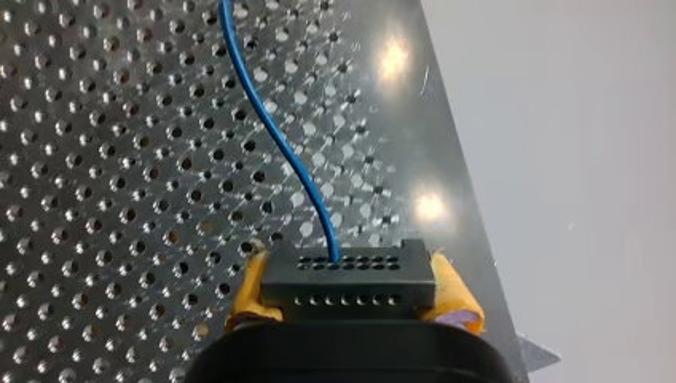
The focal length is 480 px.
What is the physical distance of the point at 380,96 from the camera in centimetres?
30.8

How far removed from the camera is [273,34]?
30.0 cm

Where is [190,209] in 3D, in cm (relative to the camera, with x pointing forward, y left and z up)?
(29.3, 9.1, -0.3)

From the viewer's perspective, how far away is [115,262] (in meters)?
0.288

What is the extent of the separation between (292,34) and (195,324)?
0.189 metres

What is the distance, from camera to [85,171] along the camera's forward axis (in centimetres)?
28.6

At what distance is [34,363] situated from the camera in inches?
11.10

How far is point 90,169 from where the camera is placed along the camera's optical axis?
0.288 meters

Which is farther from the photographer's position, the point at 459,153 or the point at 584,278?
the point at 584,278

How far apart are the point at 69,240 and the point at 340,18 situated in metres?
0.213

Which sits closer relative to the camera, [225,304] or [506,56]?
[225,304]

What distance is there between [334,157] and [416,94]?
6.8 cm

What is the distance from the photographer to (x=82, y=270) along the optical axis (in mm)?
286

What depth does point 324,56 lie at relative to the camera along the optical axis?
1.003ft

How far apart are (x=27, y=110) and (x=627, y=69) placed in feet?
1.269

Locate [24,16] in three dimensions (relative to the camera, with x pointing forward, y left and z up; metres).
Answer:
(0.283, 0.186, 0.111)
